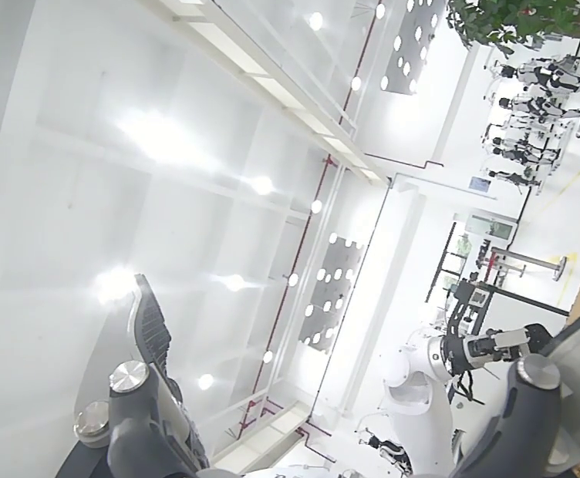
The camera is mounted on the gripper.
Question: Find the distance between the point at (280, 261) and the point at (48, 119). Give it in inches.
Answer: approximately 135.5 inches

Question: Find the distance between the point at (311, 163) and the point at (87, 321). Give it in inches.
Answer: approximately 140.0 inches

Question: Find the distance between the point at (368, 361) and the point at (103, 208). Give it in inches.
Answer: approximately 175.6 inches

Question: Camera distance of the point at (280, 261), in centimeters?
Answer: approximately 568.3 centimeters

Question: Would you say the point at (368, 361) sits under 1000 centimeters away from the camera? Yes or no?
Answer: yes

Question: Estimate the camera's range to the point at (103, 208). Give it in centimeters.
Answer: approximately 350.8 centimeters

